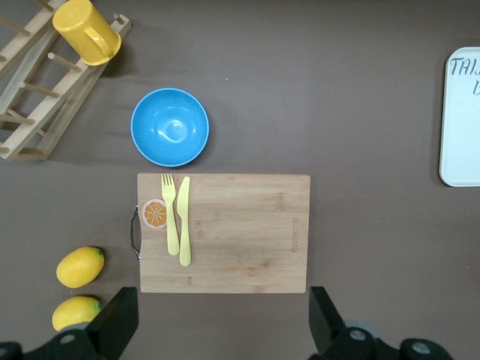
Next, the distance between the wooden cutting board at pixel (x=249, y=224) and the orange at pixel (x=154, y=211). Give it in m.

Close to 0.184 metres.

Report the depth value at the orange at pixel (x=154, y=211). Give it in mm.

Depth: 553 millimetres.

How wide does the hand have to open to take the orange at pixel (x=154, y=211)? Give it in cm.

That'd be about 4.6 centimetres.

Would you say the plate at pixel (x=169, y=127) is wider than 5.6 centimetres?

yep

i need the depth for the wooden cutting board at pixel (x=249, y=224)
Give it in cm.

I'd estimate 56.3 centimetres.

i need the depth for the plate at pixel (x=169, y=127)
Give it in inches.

It's about 21.3 inches away.

